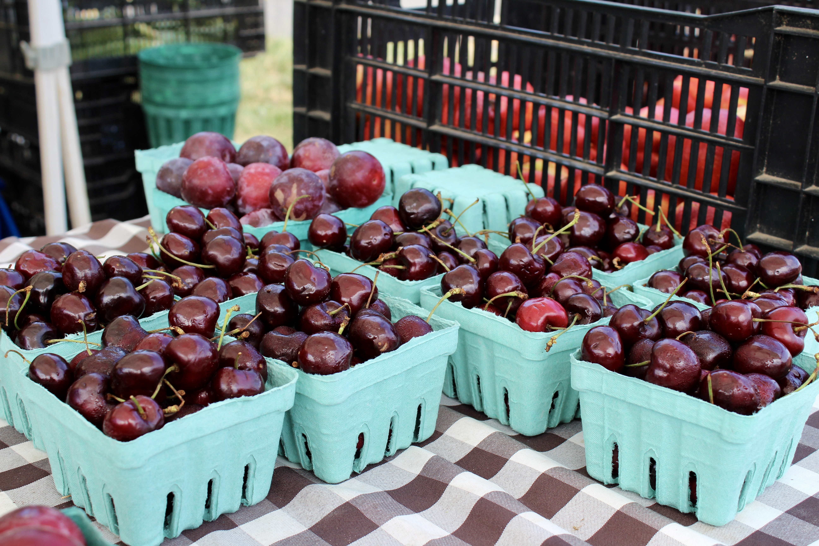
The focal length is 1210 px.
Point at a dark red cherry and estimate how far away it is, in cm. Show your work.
Pixel: (133, 419)
Edges: (102, 429), (161, 409)
Size in the image = sqrt((161 - 102)^2 + (429 - 409)^2) = 62 px
True size: about 2.6 cm
Depth = focal length * true size / size in the image = 1210 * 2.6 / 62 = 50.7 cm
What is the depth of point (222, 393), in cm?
52.9
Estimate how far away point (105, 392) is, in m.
0.522
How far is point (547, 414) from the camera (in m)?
0.595
